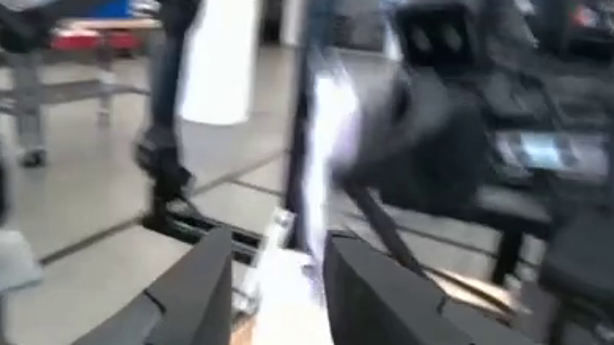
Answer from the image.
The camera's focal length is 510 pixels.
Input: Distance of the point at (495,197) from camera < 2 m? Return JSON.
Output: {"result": true}
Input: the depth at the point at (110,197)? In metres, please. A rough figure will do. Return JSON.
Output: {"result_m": 2.9}
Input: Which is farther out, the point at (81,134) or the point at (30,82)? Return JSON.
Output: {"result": "point at (81,134)"}
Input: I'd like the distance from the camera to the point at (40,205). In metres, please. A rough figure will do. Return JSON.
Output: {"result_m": 2.7}
